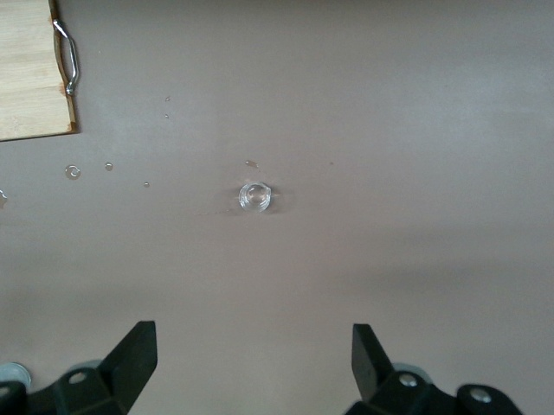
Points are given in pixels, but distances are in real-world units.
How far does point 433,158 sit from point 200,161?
398 mm

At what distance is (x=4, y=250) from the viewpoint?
59.8 centimetres

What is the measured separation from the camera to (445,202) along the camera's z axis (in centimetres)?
58.1

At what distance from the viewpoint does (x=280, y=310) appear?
0.61 metres

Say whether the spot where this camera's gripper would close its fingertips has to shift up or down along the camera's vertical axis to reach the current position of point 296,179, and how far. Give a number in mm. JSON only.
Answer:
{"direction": "up", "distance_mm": 110}

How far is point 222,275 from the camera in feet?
1.98

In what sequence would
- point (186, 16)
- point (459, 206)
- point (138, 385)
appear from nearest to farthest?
1. point (138, 385)
2. point (186, 16)
3. point (459, 206)

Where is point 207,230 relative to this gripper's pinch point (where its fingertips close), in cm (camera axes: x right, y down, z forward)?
(-11.6, -2.2, 42.7)

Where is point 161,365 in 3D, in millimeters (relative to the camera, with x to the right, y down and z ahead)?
(-223, 296, 629)

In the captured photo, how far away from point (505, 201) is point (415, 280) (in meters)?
0.21

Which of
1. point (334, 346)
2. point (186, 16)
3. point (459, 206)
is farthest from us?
point (334, 346)

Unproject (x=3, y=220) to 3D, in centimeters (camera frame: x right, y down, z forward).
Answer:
(-49.1, 2.2, 59.0)

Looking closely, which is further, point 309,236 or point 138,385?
point 309,236

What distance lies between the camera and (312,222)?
1.926 feet

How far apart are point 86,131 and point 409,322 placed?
0.67 meters

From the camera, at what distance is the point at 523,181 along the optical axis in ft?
1.89

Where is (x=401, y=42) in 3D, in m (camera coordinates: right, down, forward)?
(0.200, -0.272, 0.544)

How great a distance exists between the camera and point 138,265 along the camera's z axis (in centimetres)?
60.1

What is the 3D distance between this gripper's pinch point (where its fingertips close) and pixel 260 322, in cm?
47.6

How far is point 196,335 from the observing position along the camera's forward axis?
0.62 meters

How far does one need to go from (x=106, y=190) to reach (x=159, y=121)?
0.15 m

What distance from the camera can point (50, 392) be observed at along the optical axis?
10.3cm

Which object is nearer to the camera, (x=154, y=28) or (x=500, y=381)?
(x=154, y=28)

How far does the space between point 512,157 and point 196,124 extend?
0.54 metres

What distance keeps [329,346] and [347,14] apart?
0.58 m

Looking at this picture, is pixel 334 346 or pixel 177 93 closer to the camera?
pixel 177 93

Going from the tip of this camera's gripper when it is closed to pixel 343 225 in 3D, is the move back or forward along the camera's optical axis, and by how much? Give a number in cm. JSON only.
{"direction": "forward", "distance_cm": 42.4}
